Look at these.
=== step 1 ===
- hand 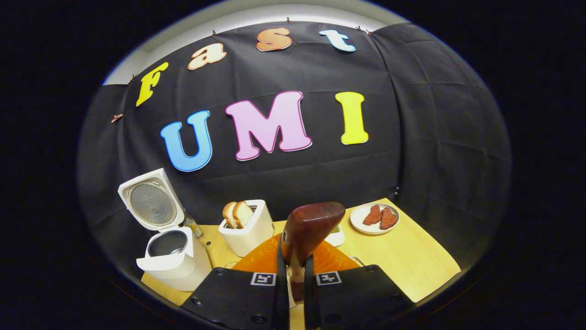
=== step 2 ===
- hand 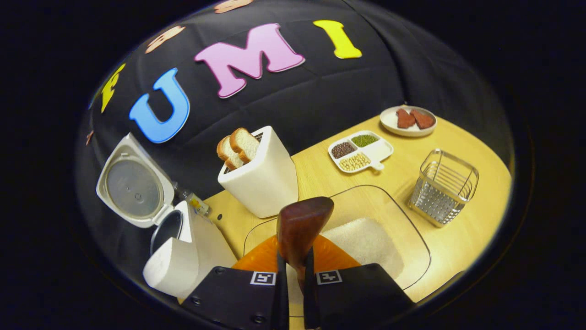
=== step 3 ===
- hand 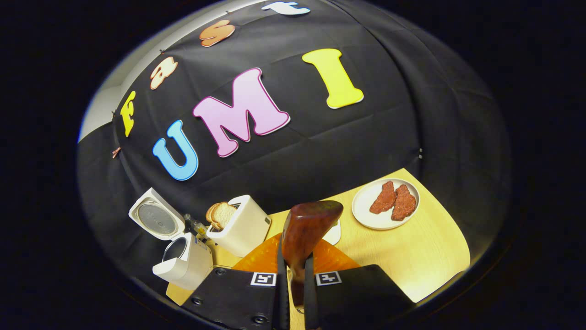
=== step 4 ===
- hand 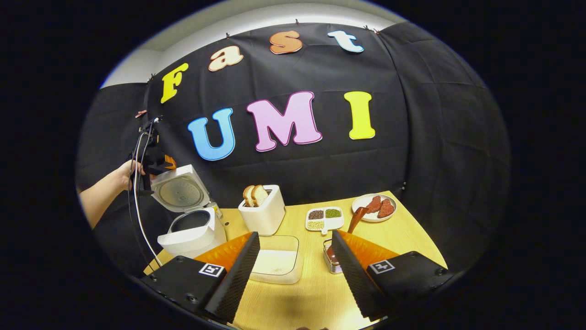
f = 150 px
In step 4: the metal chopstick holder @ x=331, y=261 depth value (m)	0.294
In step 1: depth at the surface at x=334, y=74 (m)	0.584
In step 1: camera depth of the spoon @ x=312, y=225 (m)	0.067
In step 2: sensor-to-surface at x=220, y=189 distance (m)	0.629
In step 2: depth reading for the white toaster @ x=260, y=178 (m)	0.262
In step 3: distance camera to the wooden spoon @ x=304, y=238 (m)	0.076
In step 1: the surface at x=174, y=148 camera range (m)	0.563
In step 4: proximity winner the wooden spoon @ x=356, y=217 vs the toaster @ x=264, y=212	wooden spoon
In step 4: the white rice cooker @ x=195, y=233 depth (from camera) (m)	0.325
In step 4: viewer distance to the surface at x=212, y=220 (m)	0.440
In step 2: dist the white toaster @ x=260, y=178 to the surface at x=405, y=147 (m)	0.359
